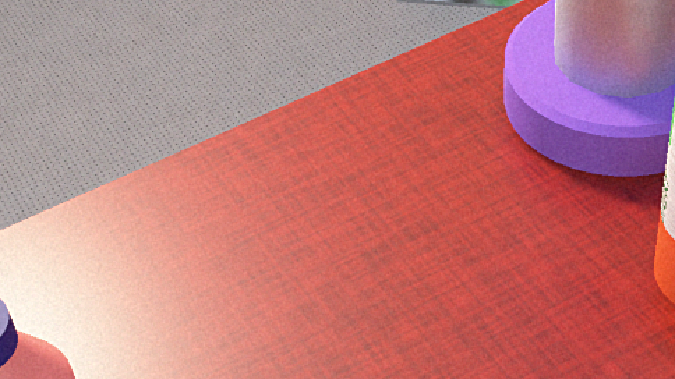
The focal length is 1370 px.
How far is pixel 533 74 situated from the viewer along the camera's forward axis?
71.8 cm

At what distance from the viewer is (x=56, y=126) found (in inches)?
83.29

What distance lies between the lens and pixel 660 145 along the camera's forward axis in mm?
689

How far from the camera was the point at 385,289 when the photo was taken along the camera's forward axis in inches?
26.31
